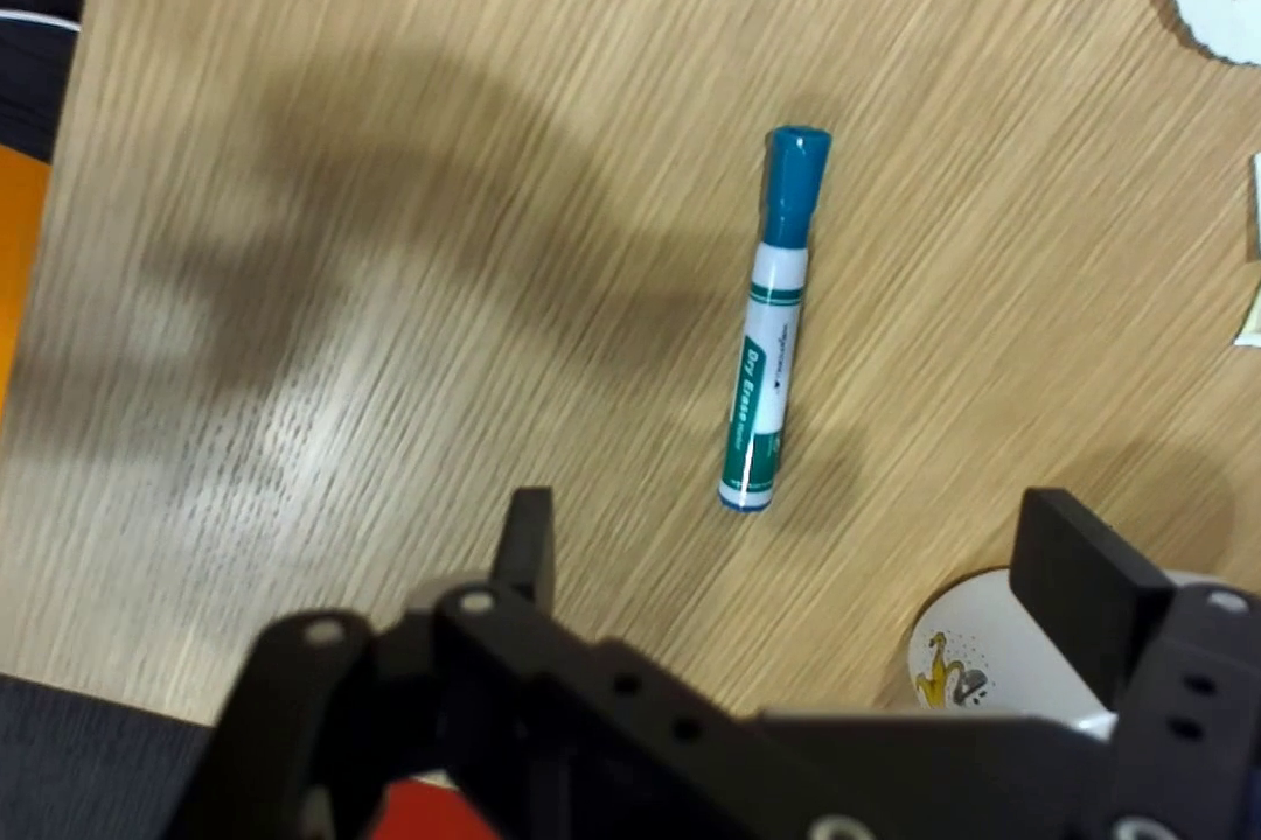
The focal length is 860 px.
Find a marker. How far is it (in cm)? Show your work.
Location: (767, 337)
Opposite edges: (739, 511), (801, 128)
Size in pixels = sqrt((801 - 739)**2 + (511 - 128)**2) = 388 px
True size ~ 12.7 cm
Depth = focal length * true size / size in pixels = 860 * 12.7 / 388 = 28.1 cm
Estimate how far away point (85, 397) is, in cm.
27.9
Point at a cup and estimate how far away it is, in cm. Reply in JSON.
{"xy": [993, 649], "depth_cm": 30.7}
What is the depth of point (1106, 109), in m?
0.27
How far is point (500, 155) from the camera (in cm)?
25.6
